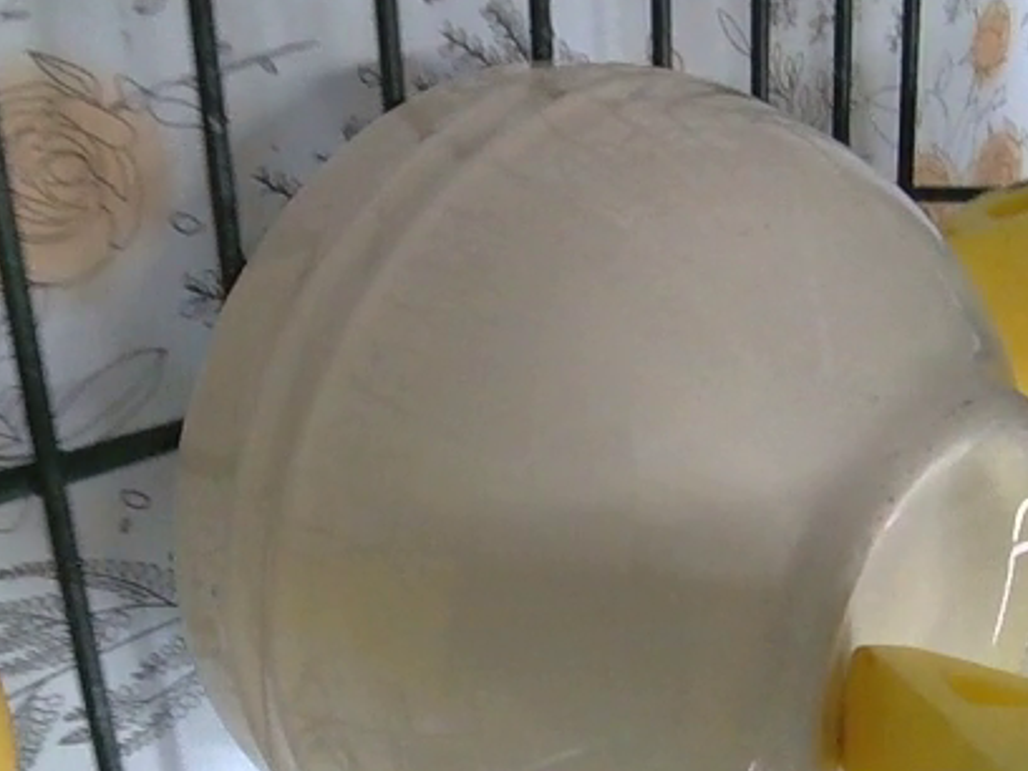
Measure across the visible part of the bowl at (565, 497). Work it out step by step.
True size ≈ 7.9 cm
Edge pixels: (276, 223), (837, 706)
Size in pixels = sqrt((837 - 276)^2 + (706 - 223)^2) = 740 px
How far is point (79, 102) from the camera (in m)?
0.129
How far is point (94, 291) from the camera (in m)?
0.134
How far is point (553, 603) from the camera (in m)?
0.090
